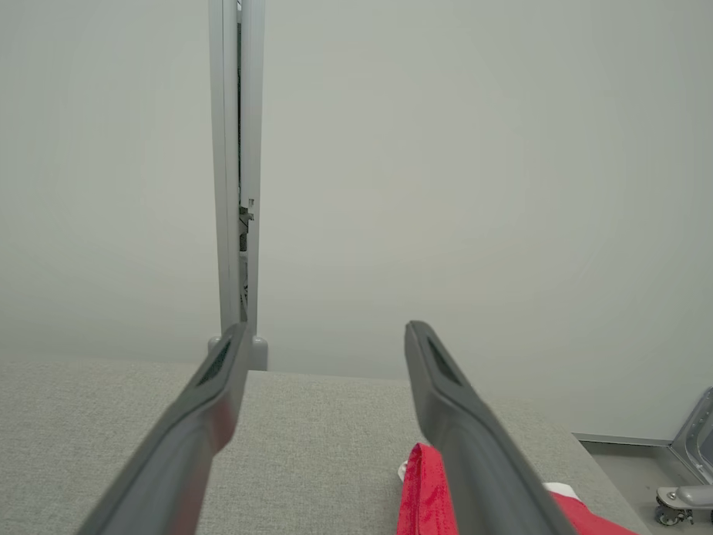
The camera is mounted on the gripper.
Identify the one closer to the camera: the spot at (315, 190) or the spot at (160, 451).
The spot at (160, 451).

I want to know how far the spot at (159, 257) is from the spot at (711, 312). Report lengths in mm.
Approximately 971 mm.

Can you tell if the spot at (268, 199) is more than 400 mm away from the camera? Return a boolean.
True

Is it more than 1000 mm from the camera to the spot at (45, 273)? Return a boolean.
False

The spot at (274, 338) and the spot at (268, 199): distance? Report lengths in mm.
Approximately 258 mm.

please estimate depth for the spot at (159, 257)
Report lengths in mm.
Approximately 593 mm.

